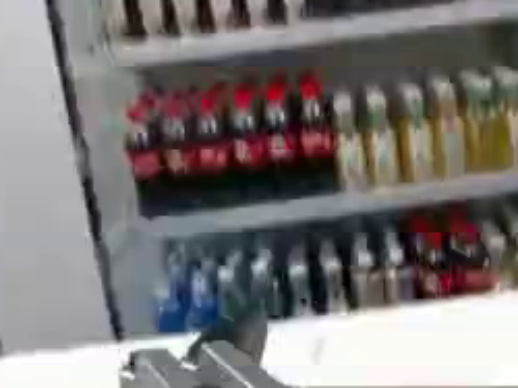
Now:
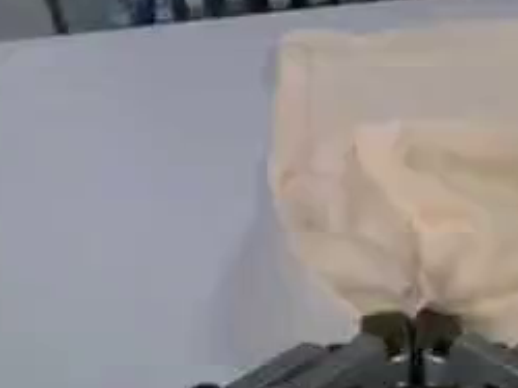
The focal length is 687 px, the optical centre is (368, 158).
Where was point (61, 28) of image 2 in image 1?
[111, 301]
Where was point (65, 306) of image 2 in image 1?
out of view
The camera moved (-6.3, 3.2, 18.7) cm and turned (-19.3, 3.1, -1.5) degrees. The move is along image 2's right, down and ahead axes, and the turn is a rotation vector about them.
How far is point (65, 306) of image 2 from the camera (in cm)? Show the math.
In image 1: out of view, so can't triangulate
Depth by eye ≈ 22.8 cm
